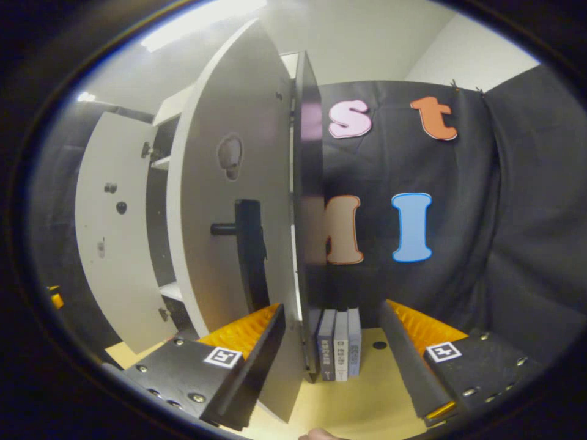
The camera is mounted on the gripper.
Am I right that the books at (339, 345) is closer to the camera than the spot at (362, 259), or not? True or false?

true

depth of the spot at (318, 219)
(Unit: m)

0.52 m

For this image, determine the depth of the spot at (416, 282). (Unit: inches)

27 in

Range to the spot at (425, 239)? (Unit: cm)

65 cm

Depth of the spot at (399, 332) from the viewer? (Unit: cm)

9 cm

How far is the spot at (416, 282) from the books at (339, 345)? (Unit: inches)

20 in

